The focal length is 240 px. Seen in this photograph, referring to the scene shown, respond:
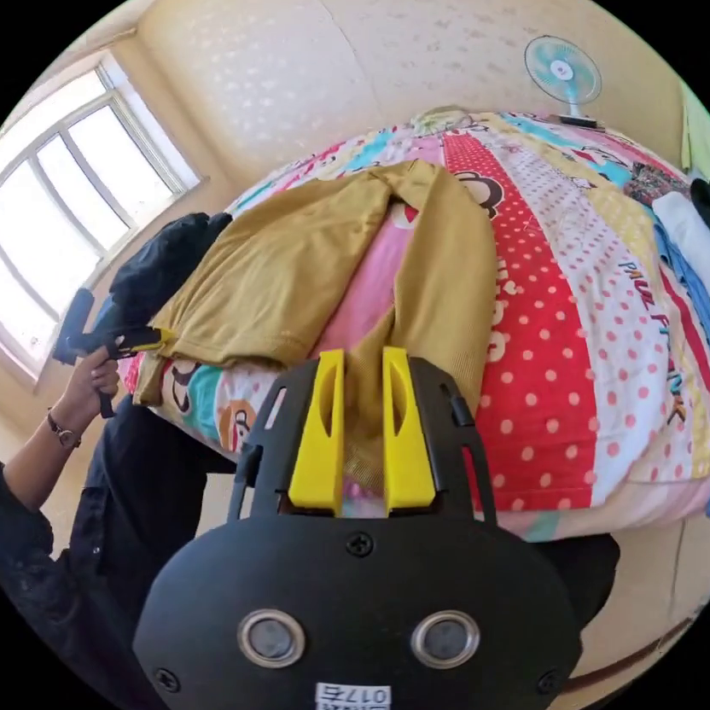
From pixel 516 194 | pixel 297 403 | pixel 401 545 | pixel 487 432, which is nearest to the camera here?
pixel 401 545

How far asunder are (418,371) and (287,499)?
7.1 centimetres

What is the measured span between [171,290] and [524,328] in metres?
0.70

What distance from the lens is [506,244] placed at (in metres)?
0.20

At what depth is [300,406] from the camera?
87mm

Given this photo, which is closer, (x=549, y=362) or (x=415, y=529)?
(x=415, y=529)

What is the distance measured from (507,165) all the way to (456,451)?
535 mm

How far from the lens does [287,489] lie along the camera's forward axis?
0.06 metres

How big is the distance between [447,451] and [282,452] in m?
0.05

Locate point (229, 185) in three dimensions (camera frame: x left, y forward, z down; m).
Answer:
(1.016, 1.496, -1.363)

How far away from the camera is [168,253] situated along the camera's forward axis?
1.532 ft

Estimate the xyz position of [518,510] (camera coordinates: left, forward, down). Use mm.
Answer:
(-94, 100, 89)

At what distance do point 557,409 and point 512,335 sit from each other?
0.188ft

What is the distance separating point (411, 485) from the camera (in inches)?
2.42

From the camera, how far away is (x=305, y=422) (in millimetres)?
81

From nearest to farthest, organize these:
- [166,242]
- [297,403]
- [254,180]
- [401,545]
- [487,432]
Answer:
[401,545] < [297,403] < [487,432] < [166,242] < [254,180]

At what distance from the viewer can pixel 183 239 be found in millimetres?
501

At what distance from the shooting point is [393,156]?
22.94 inches

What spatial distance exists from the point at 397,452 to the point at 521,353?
117 millimetres

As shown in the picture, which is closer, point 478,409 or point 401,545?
point 401,545

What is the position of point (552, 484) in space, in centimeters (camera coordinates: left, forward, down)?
(-11.0, 9.4, 7.1)

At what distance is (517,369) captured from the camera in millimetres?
128

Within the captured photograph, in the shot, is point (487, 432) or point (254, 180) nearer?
point (487, 432)
